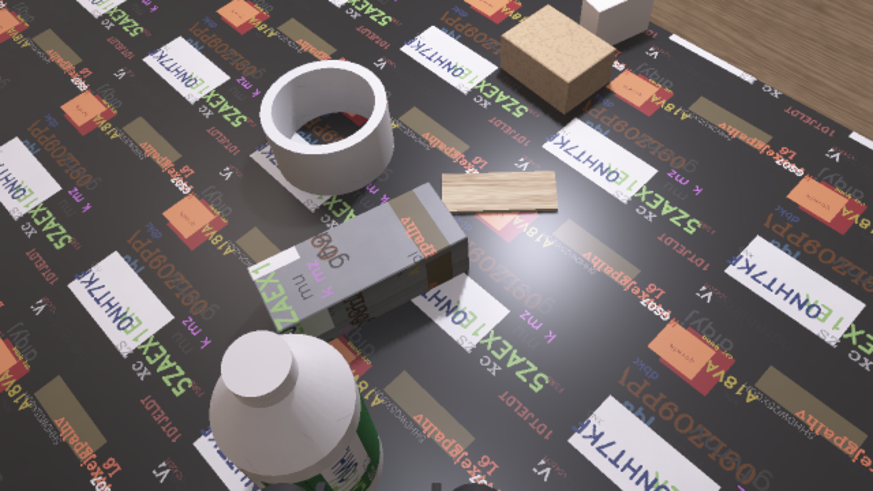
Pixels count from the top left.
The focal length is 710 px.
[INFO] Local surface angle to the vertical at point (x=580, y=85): 0 degrees
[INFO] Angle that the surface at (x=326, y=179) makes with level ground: 90 degrees
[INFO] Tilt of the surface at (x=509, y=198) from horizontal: 0 degrees
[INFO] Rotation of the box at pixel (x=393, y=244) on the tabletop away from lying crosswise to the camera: 29 degrees
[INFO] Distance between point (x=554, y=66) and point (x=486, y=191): 11 cm
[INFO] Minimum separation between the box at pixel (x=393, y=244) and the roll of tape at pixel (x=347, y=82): 5 cm
